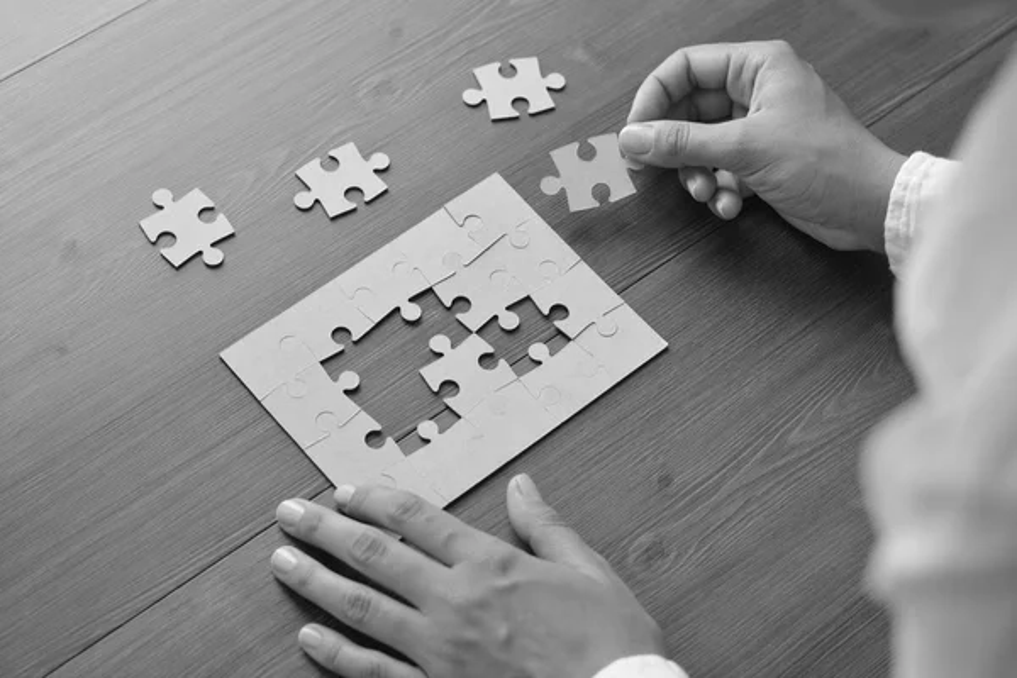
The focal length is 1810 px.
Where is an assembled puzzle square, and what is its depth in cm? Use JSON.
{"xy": [485, 399], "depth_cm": 84.0}
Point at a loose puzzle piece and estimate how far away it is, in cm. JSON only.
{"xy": [514, 88], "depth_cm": 92.4}
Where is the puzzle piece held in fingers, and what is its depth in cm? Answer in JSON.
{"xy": [590, 173], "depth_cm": 90.4}
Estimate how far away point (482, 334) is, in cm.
86.0
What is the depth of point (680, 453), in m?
0.83
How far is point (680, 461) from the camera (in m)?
0.83
